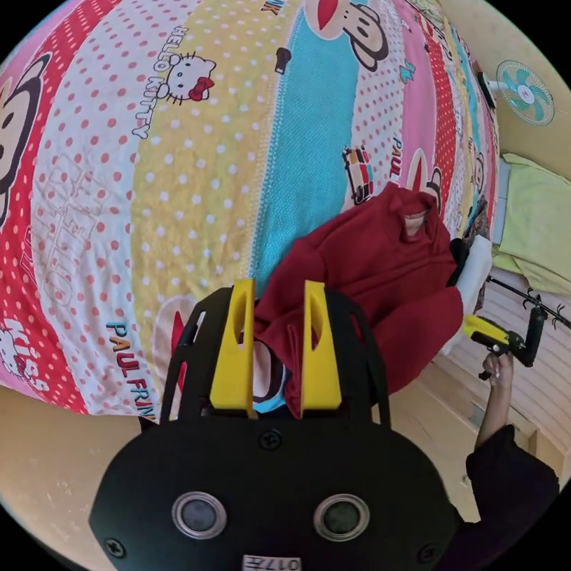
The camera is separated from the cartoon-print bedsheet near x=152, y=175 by 5 inches.
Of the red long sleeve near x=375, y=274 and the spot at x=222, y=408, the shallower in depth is the spot at x=222, y=408.
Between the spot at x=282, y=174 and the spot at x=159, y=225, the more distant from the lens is the spot at x=282, y=174.
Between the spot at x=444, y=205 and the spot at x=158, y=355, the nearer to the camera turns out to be the spot at x=158, y=355.
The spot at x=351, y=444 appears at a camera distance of 2 inches.
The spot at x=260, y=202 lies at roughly 7 inches from the camera.
